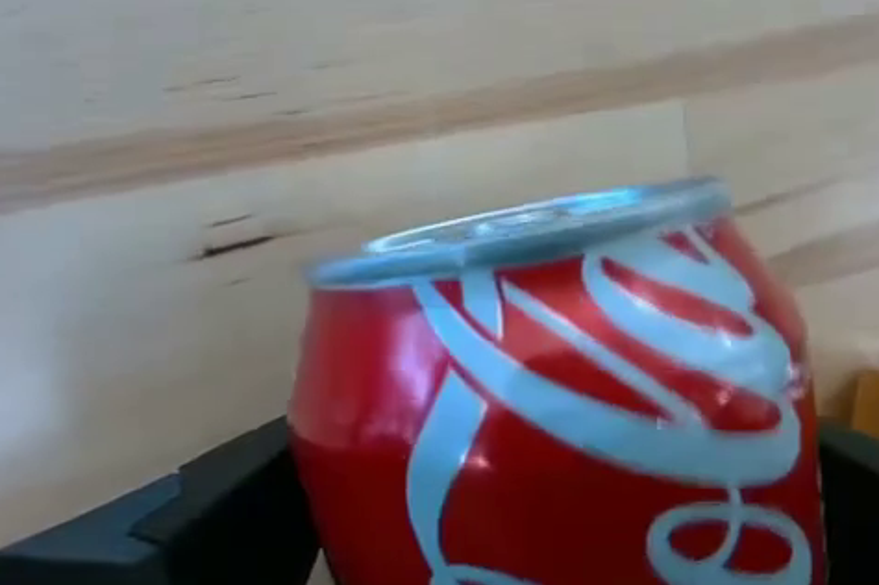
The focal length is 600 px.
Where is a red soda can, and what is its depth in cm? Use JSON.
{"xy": [548, 447], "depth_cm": 6.2}
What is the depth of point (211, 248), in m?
0.089
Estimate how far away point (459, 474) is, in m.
0.064
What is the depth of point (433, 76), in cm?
9.3
